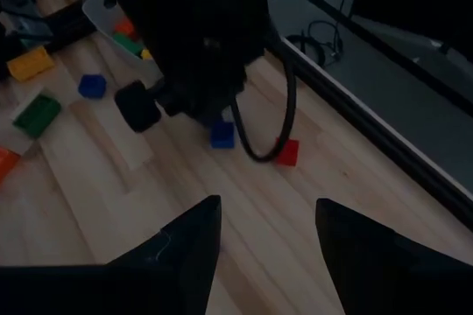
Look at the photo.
Query: If the picture were rotated 90 degrees clockwise, would the yellow brick at <33, 62> appear above or below the red block at <286, 158>?
A: above
B: below
Result: A
Query: Put a dot at the midpoint of the yellow brick at <33, 62> and the red block at <286, 158>: is the red block at <286, 158> to the dot's left or right?
A: right
B: left
Result: A
